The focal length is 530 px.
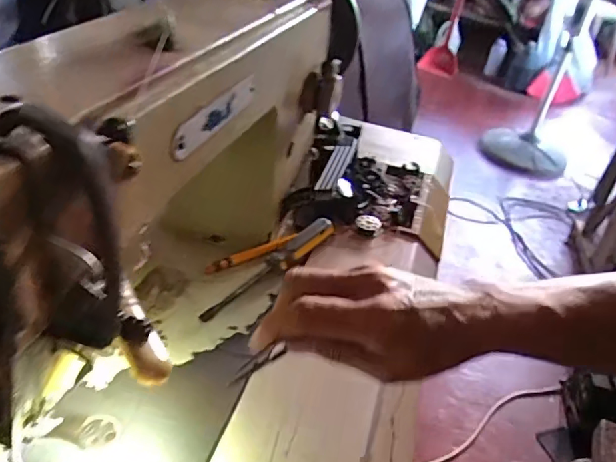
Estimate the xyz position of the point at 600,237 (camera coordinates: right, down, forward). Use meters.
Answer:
(1.144, 0.025, 2.057)

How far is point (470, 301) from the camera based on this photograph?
331mm

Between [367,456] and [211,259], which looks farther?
[211,259]

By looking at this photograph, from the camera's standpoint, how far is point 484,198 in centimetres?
240.3

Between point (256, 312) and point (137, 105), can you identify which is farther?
point (256, 312)

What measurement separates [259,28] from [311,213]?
0.751ft

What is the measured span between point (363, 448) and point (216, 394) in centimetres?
10.9

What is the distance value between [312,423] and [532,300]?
167 millimetres

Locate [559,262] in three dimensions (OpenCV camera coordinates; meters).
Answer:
(1.012, 0.125, 2.115)

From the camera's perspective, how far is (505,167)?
9.123ft

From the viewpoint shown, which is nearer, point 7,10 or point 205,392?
point 205,392

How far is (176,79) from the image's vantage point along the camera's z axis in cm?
26.9

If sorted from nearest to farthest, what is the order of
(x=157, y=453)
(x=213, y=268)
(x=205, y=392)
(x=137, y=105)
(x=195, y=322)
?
(x=137, y=105) → (x=157, y=453) → (x=205, y=392) → (x=195, y=322) → (x=213, y=268)

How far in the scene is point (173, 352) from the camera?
0.392 meters

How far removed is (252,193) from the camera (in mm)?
504

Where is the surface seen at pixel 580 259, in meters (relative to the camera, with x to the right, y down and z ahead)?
(1.054, 0.110, 2.036)

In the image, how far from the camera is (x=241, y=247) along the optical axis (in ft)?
1.666

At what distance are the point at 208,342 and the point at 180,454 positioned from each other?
0.089m

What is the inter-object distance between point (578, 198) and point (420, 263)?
222.8cm

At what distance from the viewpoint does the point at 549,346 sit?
367 millimetres

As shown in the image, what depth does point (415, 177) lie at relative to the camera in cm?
64.8

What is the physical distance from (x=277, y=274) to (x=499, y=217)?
77.37 inches

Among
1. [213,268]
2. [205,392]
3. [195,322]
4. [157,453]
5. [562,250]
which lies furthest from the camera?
[562,250]
